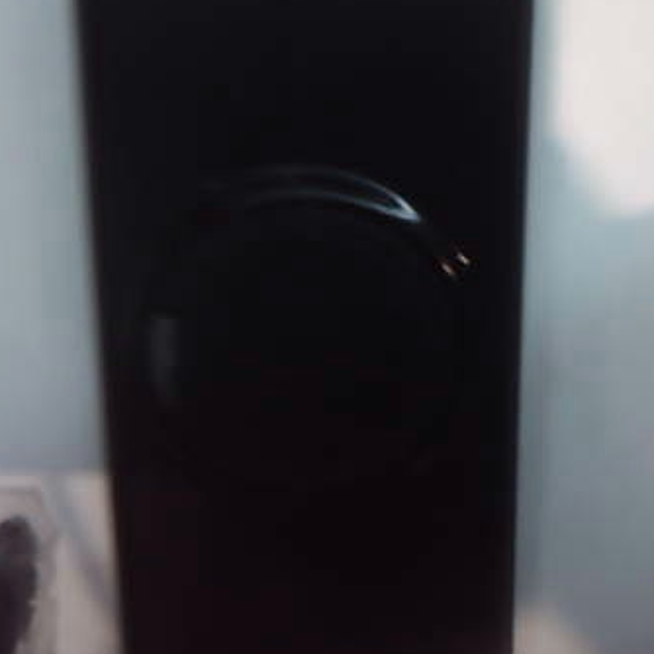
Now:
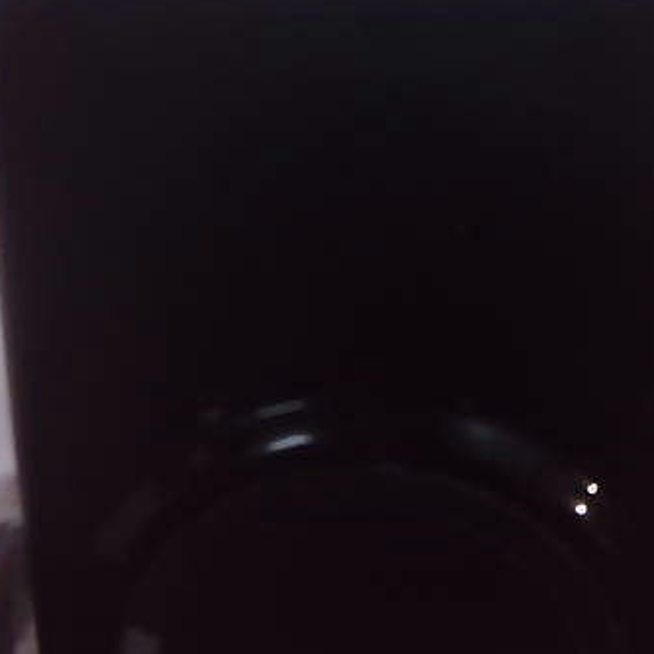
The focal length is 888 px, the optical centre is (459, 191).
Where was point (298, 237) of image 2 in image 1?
[260, 74]
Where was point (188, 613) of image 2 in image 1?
[201, 299]
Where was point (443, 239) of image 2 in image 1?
[343, 74]
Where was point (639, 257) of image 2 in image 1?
[455, 84]
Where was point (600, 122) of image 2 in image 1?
[427, 5]
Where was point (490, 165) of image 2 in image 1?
[367, 30]
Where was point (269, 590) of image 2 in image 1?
[248, 282]
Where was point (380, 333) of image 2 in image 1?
[309, 131]
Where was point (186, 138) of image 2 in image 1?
[196, 16]
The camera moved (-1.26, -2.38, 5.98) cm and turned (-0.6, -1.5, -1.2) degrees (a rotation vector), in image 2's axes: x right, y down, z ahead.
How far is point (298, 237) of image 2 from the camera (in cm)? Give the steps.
Match in image 1: (260, 74)
Lens distortion: small
Without the rotation = (260, 74) rotated by (0.6, 1.5, 1.2) degrees = (287, 61)
Disparity in y = 61 - 237 = -176 px
Pixels from centre = 61 - 191 = -130 px
Depth = (focal length · move down - pixels from centre · move ahead) / disparity = (888 · (-2.38) - (-130) · 5.98) / (-176) = (-2113.44 - (-777.4)) / (-176) = -1336.04 / (-176) = 7.6 cm
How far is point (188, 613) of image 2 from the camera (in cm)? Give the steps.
Match in image 1: (201, 299)
Lens distortion: small
Without the rotation = (201, 299) rotated by (0.6, 1.5, 1.2) degrees = (224, 284)
Disparity in y = 284 - 613 = -329 px
Pixels from centre = 284 - 191 = 93 px
Depth = (focal length · move down - pixels from centre · move ahead) / disparity = (888 · (-2.38) - 93 · 5.98) / (-329) = (-2113.44 - 556.14) / (-329) = -2669.58 / (-329) = 8.1 cm
